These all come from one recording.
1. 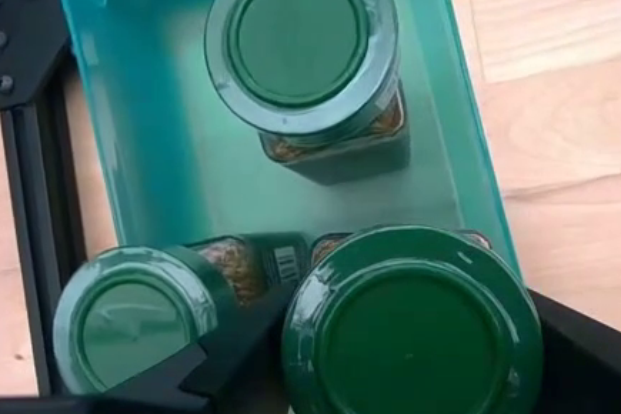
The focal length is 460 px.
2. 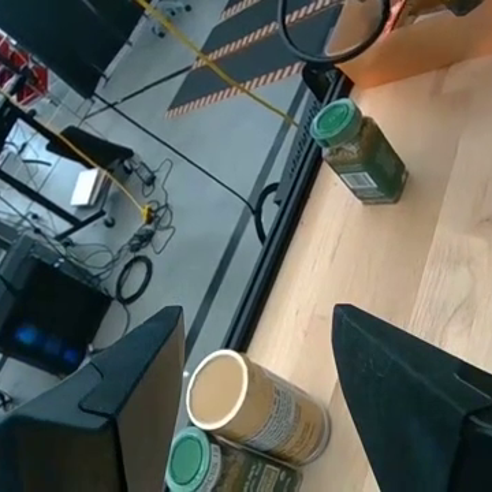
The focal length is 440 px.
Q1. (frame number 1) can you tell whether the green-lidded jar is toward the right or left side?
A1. Right.

